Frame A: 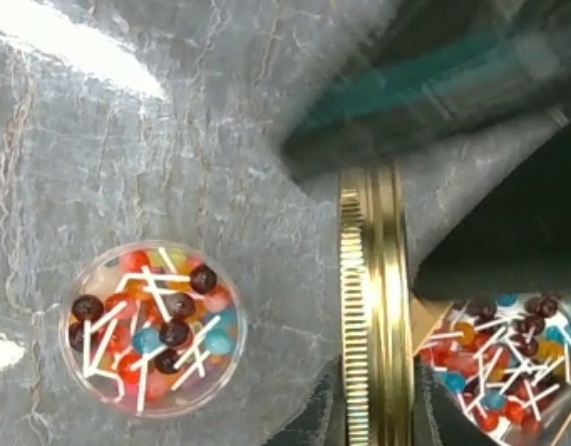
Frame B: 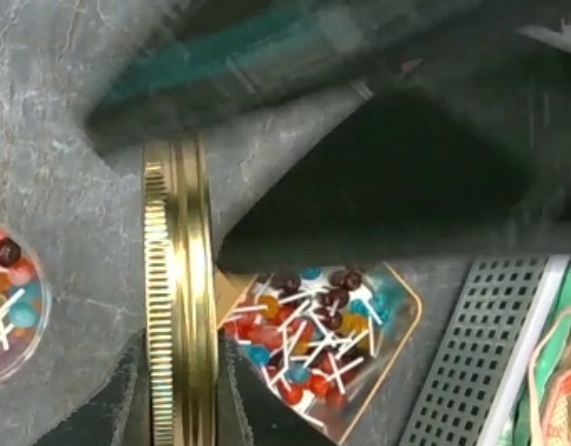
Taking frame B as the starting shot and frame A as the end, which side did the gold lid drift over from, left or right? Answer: left
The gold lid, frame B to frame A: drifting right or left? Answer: right
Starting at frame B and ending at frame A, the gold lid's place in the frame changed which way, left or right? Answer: right
